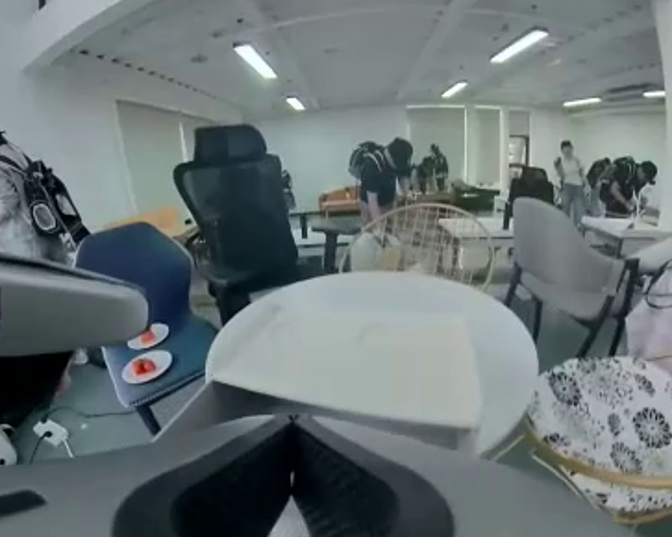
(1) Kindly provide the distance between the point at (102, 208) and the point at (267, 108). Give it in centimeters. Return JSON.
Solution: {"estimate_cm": 422}
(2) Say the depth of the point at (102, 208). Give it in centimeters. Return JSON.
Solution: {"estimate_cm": 255}
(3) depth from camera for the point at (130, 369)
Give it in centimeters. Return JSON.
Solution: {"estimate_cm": 67}
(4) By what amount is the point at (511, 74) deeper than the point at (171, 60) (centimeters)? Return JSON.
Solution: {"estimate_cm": 124}
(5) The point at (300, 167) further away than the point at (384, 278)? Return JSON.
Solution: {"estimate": true}
